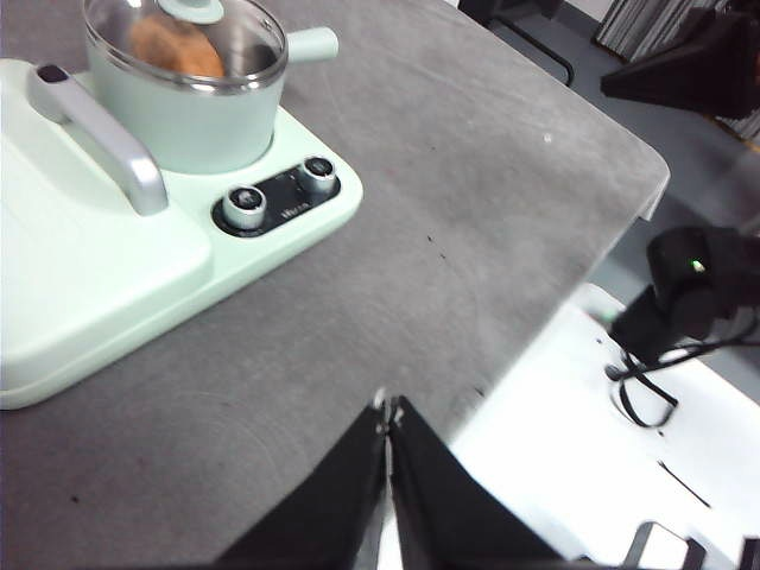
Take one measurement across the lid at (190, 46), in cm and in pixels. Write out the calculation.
Actual span ≈ 14.5 cm
Edges: (95, 46), (286, 46)
Span in the image = 286 - 95 = 191 px
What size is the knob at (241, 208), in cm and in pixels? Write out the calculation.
Actual span ≈ 3.4 cm
Edges: (222, 208), (265, 208)
Span in the image = 265 - 222 = 43 px
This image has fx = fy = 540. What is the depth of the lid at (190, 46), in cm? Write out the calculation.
Distance from the camera = focal length * actual span / span in the image = 540 * 14.5 / 191 = 41.0 cm
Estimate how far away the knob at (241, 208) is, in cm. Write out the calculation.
Distance from the camera = focal length * actual span / span in the image = 540 * 3.4 / 43 = 42.7 cm
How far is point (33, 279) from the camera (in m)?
0.332
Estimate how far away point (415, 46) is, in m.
0.847
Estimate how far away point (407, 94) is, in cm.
75.9
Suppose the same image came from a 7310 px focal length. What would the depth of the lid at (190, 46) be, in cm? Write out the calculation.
Distance from the camera = focal length * actual span / span in the image = 7310 * 14.5 / 191 = 554.9 cm
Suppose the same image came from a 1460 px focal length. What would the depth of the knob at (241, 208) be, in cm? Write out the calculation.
Distance from the camera = focal length * actual span / span in the image = 1460 * 3.4 / 43 = 115.4 cm
